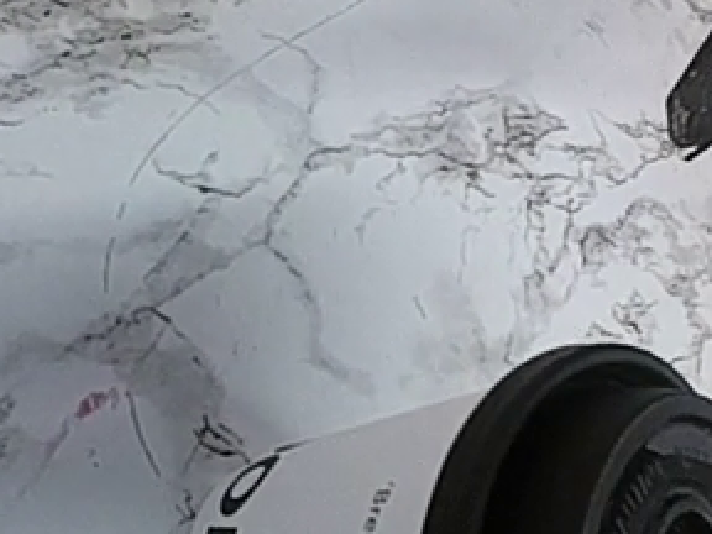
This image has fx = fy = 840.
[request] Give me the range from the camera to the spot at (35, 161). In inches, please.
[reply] 7.9
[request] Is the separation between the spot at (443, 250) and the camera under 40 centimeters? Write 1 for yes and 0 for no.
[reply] 1
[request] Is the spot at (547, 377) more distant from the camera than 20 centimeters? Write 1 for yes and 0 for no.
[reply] 0
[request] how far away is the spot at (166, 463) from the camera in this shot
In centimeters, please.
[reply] 20.4
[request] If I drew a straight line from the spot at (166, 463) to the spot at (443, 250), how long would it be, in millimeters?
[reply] 121
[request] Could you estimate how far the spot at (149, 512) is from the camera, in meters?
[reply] 0.198
